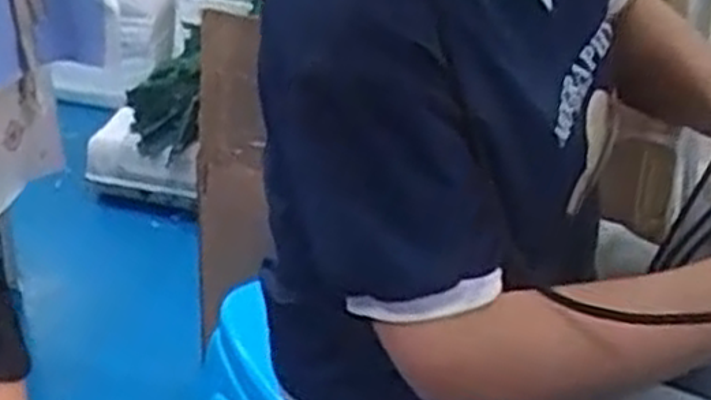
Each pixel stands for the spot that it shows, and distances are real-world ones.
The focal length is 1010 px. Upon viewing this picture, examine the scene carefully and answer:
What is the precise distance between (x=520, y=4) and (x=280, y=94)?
6.84 inches

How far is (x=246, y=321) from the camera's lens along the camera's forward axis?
1.08 metres

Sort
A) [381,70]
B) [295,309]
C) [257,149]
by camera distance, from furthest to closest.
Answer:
[257,149] → [295,309] → [381,70]

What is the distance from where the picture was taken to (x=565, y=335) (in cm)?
57.3

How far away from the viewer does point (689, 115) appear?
80.1 centimetres

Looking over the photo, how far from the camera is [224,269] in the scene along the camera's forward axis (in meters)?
1.44

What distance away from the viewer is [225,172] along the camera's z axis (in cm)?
135.7

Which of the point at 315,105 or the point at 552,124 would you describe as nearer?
the point at 315,105

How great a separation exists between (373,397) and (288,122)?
26.5 cm

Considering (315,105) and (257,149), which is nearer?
(315,105)

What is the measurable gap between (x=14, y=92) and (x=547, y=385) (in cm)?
119.0

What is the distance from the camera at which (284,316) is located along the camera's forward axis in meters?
0.86

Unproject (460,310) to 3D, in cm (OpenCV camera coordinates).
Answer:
(6.2, 6.5, 60.9)

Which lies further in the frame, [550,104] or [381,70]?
[550,104]

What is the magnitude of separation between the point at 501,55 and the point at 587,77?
0.12 metres

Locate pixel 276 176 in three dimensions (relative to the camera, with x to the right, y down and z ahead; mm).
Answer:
(-58, -17, 737)

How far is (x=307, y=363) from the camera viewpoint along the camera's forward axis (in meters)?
0.85

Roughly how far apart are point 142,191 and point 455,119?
162.0 centimetres

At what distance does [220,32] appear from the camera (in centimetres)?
127.5

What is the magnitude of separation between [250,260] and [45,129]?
533 mm

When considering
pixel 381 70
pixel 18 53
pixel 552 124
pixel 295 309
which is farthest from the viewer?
pixel 18 53

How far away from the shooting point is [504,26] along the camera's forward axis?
654 millimetres

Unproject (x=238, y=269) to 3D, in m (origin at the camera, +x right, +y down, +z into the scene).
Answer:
(-0.168, 0.099, 1.427)
